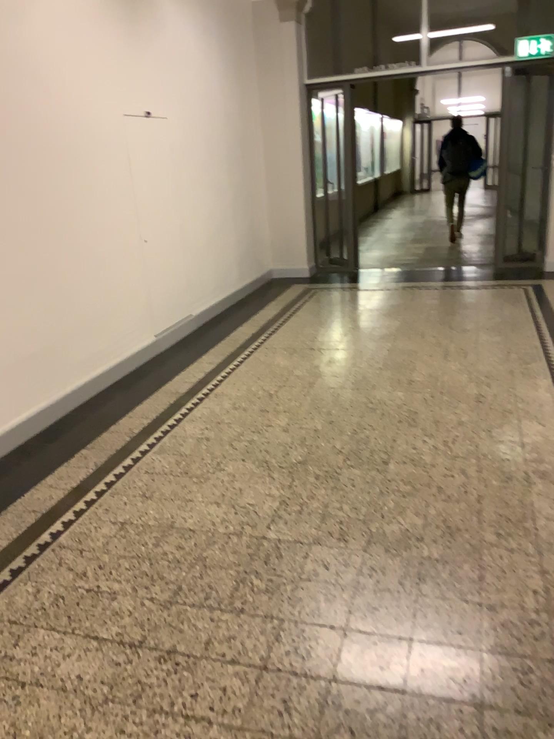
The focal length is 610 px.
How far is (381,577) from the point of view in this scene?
208 centimetres

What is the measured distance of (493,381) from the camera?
12.2ft

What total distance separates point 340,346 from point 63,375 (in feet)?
6.38

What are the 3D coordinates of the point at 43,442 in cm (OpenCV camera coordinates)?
(-128, 44, 335)

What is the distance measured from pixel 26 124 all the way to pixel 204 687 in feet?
9.84

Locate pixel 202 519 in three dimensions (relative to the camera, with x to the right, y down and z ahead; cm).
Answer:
(-30, 65, 250)

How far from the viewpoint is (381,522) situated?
239 cm

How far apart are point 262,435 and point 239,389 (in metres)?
0.68

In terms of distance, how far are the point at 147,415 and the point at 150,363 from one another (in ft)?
3.15

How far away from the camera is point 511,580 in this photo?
2020 mm

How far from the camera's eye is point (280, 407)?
140 inches

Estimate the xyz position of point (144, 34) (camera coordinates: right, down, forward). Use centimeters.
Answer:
(-100, -248, 464)

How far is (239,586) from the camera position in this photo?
2094mm

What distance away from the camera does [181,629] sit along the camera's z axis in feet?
6.30

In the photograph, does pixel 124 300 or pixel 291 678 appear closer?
pixel 291 678

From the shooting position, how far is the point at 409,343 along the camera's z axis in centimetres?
448

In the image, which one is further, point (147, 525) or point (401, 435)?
point (401, 435)

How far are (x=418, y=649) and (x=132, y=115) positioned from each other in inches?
159

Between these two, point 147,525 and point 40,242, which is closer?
point 147,525

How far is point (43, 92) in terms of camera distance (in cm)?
349

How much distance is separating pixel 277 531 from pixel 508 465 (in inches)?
43.9

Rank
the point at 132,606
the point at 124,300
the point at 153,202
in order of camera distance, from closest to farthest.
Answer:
the point at 132,606
the point at 124,300
the point at 153,202

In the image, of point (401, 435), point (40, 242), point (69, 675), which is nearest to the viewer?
point (69, 675)
